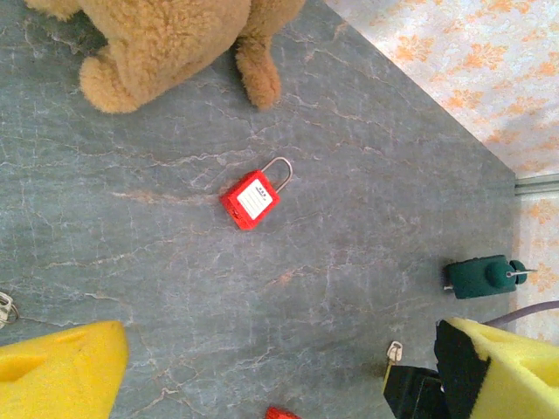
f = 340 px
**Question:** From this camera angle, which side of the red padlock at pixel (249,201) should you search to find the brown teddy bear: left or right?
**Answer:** Left.

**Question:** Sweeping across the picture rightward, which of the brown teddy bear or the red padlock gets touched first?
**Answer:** The brown teddy bear.

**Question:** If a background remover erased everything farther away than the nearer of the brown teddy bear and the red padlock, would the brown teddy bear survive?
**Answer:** Yes.

